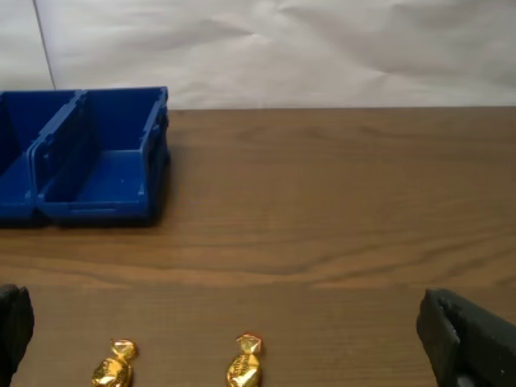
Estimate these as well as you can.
does the gripper need to shift right to line up with the tray near (106,171)
1: Yes
2: No
=> 2
